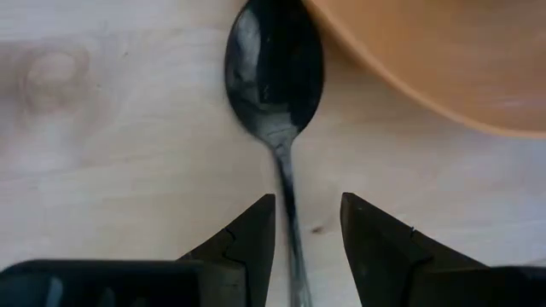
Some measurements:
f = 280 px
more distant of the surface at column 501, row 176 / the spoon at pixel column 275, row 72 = The surface at column 501, row 176
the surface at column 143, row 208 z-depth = 4.5in
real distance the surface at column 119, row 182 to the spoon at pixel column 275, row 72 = 3.1in
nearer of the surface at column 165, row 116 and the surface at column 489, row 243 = The surface at column 165, row 116
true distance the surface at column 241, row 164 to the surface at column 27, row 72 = 3.4in
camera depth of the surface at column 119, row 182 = 4.3in
